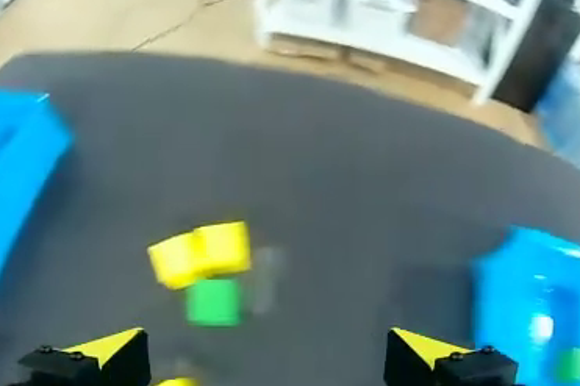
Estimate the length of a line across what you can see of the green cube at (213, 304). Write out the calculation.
Real size ≈ 3.4 cm
Opposite edges: (213, 278), (213, 327)
Apparent size = 327 - 278 = 49 px
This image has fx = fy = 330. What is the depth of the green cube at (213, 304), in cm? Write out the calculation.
Distance = focal length * real size / apparent size = 330 * 3.4 / 49 = 22.9 cm
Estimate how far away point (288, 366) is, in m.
0.227
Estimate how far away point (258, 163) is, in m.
0.304
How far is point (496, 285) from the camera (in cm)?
22.8
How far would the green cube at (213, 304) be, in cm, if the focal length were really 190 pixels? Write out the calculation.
Distance = focal length * real size / apparent size = 190 * 3.4 / 49 = 13.2 cm
